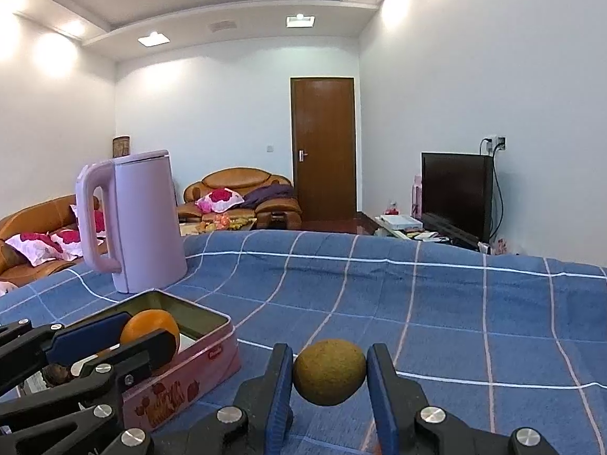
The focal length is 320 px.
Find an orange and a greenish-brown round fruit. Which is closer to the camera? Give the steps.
Orange: pixel (155, 319), depth ≈ 15.5 cm
Greenish-brown round fruit: pixel (330, 368), depth ≈ 11.2 cm
Compare the depths: 11.2 < 15.5
Closer to the camera: greenish-brown round fruit
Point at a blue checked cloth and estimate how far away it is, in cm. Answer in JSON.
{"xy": [508, 342], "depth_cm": 29.5}
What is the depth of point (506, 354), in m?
0.28
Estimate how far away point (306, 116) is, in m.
4.05
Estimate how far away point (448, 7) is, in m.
1.54
